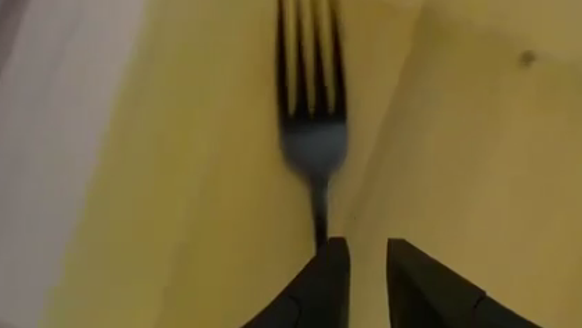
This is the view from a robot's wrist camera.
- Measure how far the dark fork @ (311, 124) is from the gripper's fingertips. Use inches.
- 2.9 inches
